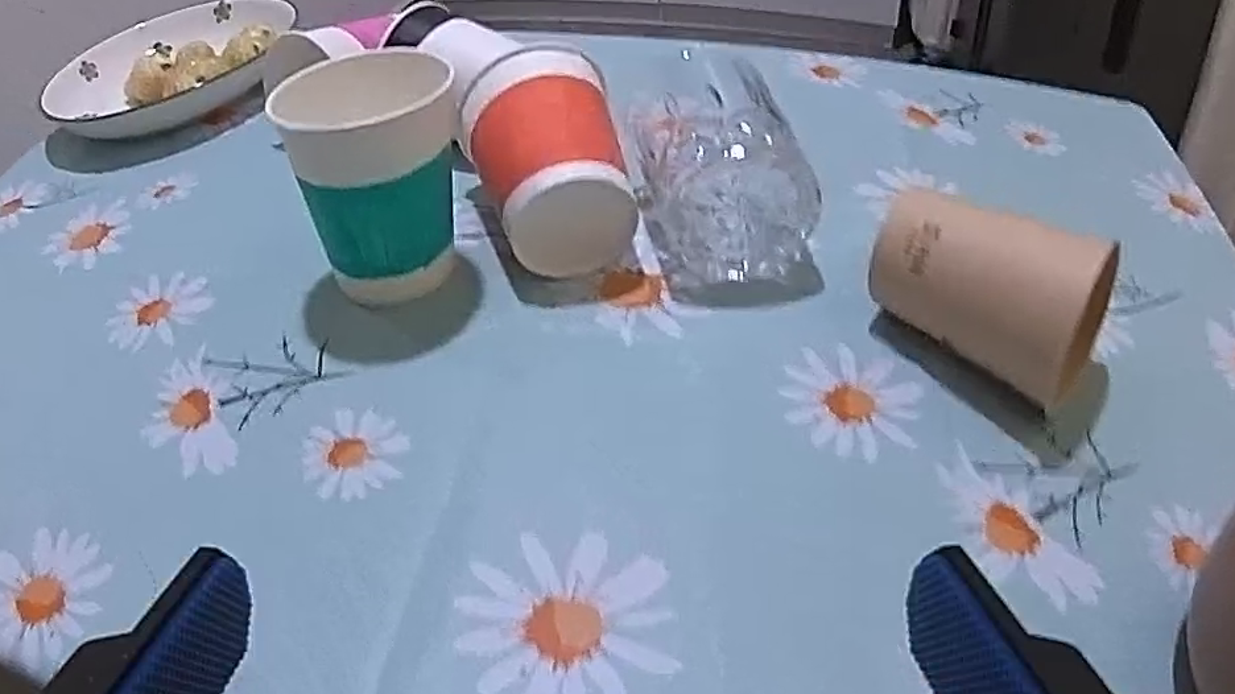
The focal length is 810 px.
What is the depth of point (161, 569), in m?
0.247
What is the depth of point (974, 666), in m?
0.087
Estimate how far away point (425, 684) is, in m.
0.218
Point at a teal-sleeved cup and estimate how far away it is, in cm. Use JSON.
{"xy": [364, 128], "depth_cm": 27.8}
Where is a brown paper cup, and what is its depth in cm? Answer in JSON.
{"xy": [1010, 289], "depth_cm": 25.5}
